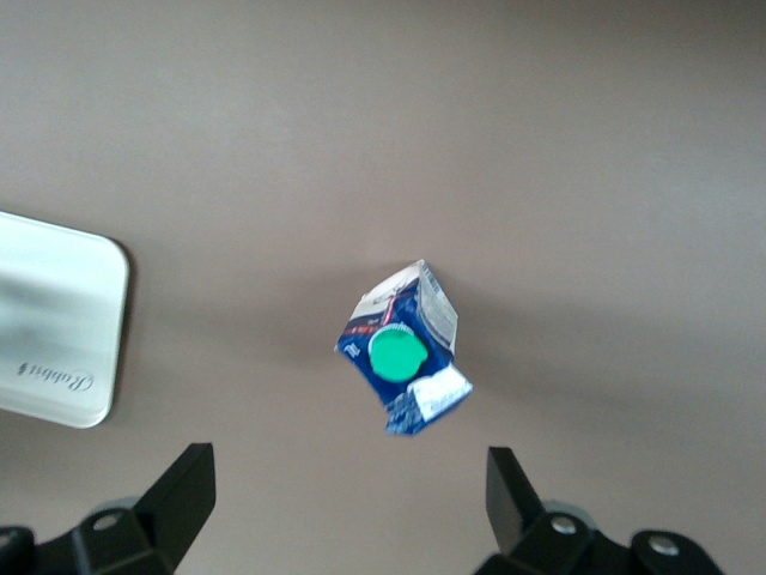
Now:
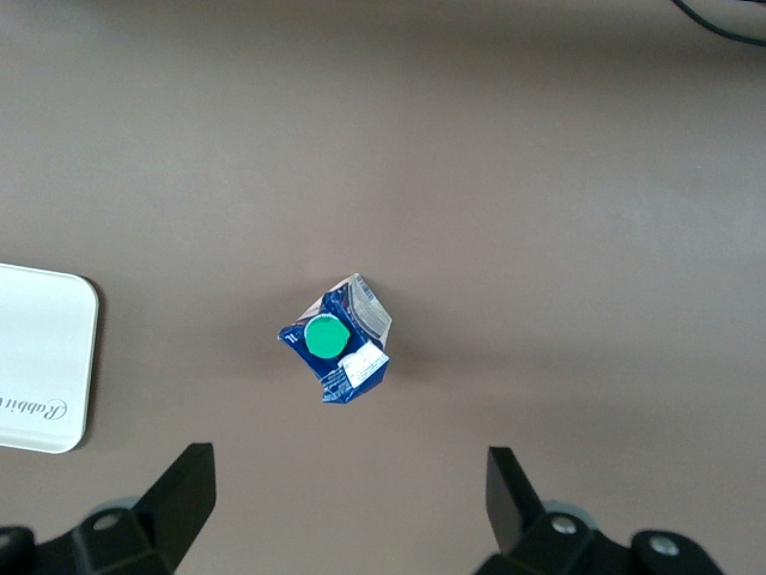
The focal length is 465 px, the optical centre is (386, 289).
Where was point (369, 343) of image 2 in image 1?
[448, 366]
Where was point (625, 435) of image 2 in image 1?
[717, 471]
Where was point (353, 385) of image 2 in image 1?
[424, 415]
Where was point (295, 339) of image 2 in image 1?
[356, 352]
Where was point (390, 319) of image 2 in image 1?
[456, 315]
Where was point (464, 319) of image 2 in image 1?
[543, 322]
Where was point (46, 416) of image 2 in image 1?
[71, 386]
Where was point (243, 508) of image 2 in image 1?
[275, 503]
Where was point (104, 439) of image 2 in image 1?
[131, 415]
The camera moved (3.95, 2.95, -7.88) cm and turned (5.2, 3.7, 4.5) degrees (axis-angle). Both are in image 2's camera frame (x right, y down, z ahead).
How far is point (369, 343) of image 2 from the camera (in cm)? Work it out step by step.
Match in image 1: (448, 366)
Lens distortion: small
With the camera's turn undone = (448, 366) rotated by (-5.2, -3.7, -4.5) degrees = (426, 405)
Disparity in y = 405 − 343 = 62 px
Pixels from centre = 405 − 289 = 116 px
Depth = (focal length × move down − pixels from centre × move ahead) ÷ disparity = (465 × 2.95 − 116 × (-7.88)) ÷ 62 = (1371.75 − (-914.08)) ÷ 62 = 2285.83 ÷ 62 = 36.9 cm
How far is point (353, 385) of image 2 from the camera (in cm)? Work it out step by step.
Match in image 1: (424, 415)
Lens distortion: small
With the camera's turn undone = (424, 415) rotated by (-5.2, -3.7, -4.5) degrees = (406, 459)
Disparity in y = 459 − 385 = 74 px
Pixels from centre = 459 − 289 = 170 px
Depth = (focal length × move down − pixels from centre × move ahead) ÷ disparity = (465 × 2.95 − 170 × (-7.88)) ÷ 74 = (1371.75 − (-1339.6)) ÷ 74 = 2711.35 ÷ 74 = 36.6 cm
